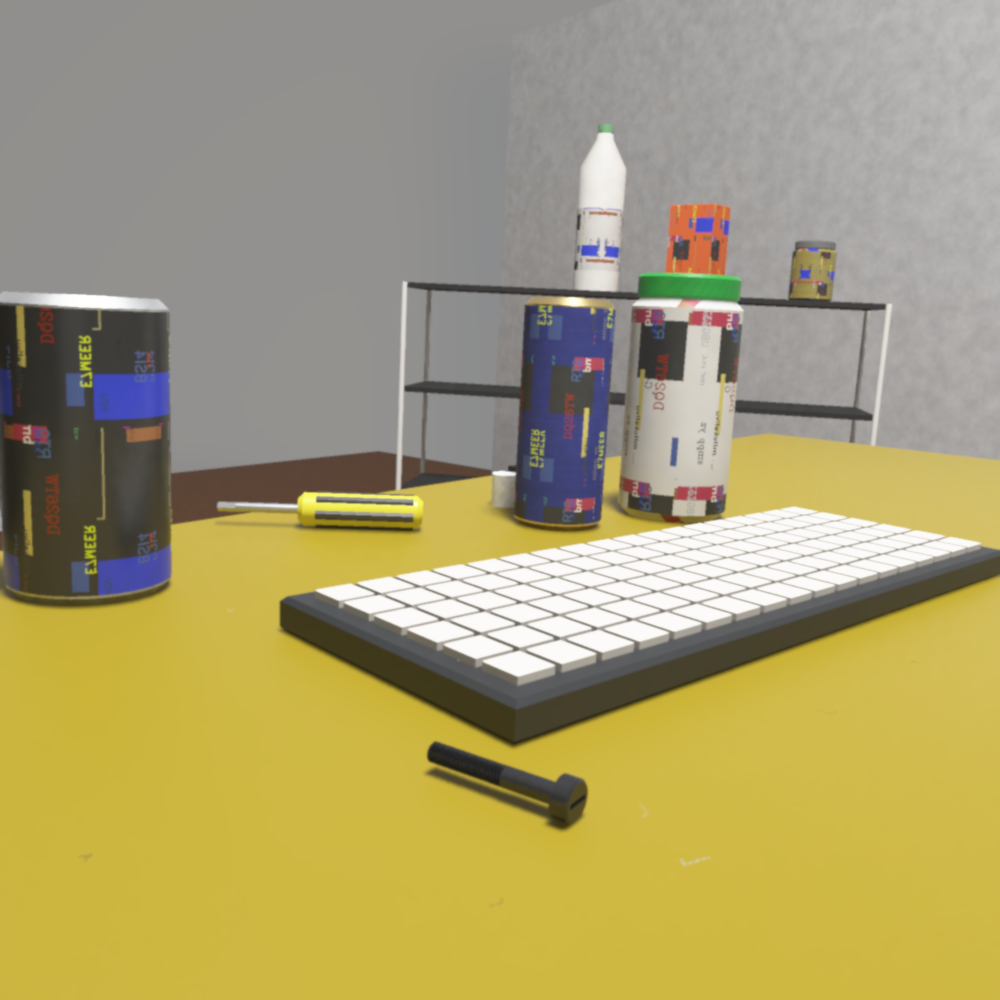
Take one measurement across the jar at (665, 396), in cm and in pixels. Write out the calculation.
True size ≈ 6.6 cm
Edges: (626, 394), (734, 401)
Size in pixels = √((734 - 626)² + (401 - 394)²) = 108 px
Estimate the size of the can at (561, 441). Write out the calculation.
True size ≈ 13.2 cm
Edges: (557, 530), (570, 298)
Size in pixels = √((570 - 557)² + (530 - 298)²) = 232 px
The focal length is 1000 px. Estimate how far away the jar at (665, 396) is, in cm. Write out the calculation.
Depth = focal length · true size / size in pixels = 1000 · 6.6 / 108 = 61.1 cm
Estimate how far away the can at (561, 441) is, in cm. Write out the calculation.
Depth = focal length · true size / size in pixels = 1000 · 13.2 / 232 = 56.9 cm
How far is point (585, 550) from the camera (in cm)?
46.4
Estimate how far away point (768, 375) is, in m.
4.292
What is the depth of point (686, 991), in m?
0.187
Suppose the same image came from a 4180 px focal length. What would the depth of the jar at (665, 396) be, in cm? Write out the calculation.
Depth = focal length · true size / size in pixels = 4180 · 6.6 / 108 = 255.4 cm
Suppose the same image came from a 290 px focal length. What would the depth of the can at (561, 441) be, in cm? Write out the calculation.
Depth = focal length · true size / size in pixels = 290 · 13.2 / 232 = 16.5 cm
